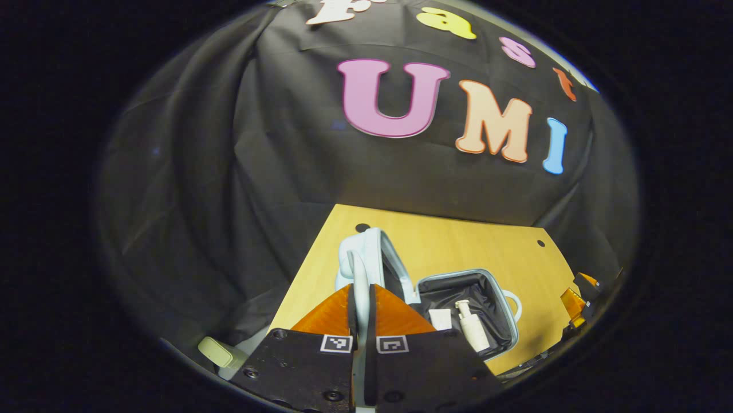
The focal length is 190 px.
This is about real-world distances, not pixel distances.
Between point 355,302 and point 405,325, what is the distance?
43 mm

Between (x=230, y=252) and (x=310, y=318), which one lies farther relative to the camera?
(x=230, y=252)

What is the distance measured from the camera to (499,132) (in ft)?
1.490

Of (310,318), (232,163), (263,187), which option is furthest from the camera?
(263,187)

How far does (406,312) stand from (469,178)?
63.6 centimetres

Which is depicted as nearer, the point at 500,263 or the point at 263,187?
the point at 500,263

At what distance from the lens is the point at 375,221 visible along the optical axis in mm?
675

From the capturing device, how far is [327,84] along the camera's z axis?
424mm

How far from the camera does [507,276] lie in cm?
43.3

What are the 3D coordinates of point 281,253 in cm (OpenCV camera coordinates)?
(-43.8, 25.3, 84.7)

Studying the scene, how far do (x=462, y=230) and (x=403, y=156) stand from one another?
0.399m

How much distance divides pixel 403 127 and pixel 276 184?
518 millimetres

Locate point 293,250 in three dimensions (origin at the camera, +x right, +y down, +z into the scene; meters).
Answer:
(-0.379, 0.238, 0.875)

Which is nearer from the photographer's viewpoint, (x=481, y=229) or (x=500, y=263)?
(x=500, y=263)

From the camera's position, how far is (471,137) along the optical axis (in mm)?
483

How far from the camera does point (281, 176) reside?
0.638 meters

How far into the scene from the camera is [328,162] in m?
0.607

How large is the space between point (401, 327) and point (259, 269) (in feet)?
2.970

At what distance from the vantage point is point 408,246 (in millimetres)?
567

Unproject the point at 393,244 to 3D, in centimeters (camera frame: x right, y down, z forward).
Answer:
(8.7, 12.6, 57.3)

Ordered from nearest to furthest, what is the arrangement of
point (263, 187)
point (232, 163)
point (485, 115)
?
point (485, 115)
point (232, 163)
point (263, 187)

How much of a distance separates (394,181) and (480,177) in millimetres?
328

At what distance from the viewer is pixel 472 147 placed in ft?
1.658
